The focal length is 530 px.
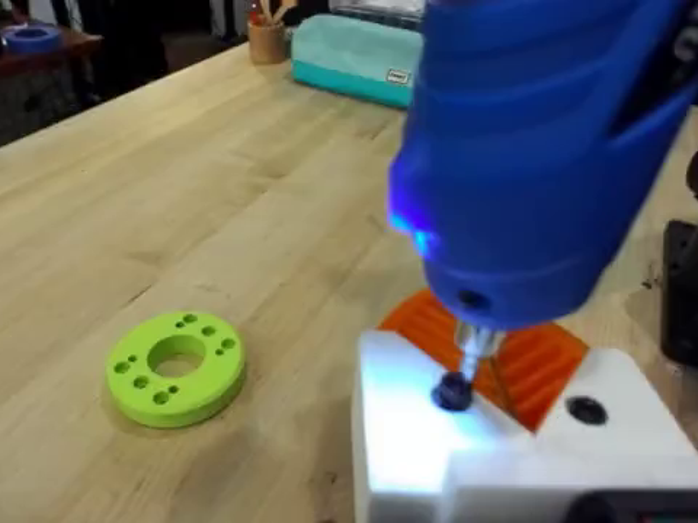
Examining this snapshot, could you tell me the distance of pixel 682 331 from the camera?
1.289 feet

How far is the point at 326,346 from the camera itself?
373 mm

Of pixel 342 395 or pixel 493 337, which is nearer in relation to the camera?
pixel 493 337

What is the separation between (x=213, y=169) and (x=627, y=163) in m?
0.515

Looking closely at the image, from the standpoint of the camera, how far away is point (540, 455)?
7.7 cm

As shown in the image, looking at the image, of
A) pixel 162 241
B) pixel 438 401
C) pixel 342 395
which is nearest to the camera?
pixel 438 401

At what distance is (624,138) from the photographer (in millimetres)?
76

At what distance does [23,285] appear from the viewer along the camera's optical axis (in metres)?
0.402

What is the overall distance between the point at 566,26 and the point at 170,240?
42.7 cm

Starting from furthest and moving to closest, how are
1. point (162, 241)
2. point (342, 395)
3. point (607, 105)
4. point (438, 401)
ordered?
point (162, 241)
point (342, 395)
point (438, 401)
point (607, 105)

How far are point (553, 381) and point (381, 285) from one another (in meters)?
0.307

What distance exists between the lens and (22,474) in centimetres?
28.7

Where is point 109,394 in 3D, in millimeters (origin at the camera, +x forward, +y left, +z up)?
(329, 151, -84)

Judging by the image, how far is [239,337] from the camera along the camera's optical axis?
35.4cm

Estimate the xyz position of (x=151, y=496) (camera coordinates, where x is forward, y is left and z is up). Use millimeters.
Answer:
(284, 107, -128)

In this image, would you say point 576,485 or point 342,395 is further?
point 342,395

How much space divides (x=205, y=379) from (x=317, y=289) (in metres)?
0.125

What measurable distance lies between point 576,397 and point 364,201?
43.6cm

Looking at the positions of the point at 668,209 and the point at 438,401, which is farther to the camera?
the point at 668,209

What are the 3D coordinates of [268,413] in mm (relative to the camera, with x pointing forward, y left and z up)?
(329, 51, -95)

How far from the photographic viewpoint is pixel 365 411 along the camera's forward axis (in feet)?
0.309

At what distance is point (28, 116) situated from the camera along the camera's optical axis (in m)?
2.313
